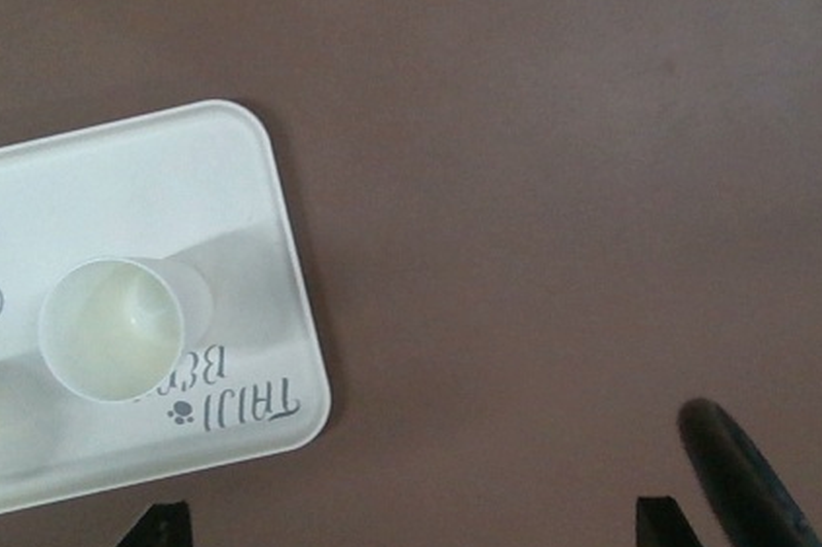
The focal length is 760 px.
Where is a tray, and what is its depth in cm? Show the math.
Location: (234, 182)
Edges: (8, 146), (88, 493)
Span in the image = sqrt((88 - 8)**2 + (493 - 146)**2) = 356 px
True span ~ 22.4 cm
Distance = focal length * true span / span in the image = 760 * 22.4 / 356 = 47.8 cm
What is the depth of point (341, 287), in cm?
47.3
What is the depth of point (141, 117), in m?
0.452
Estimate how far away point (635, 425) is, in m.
0.482
